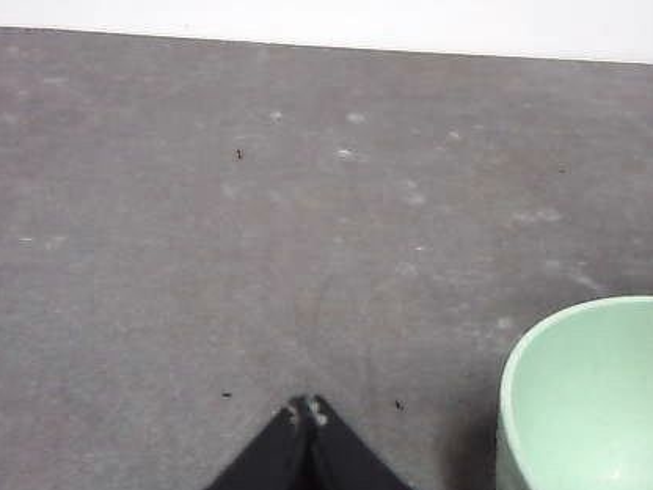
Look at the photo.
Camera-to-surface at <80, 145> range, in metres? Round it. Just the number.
0.51
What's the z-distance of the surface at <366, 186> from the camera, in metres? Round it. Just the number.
0.49
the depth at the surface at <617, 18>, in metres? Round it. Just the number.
0.80
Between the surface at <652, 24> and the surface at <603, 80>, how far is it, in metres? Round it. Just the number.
0.11
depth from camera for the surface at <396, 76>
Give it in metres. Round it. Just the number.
0.71
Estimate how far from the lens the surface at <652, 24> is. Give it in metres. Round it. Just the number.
0.80
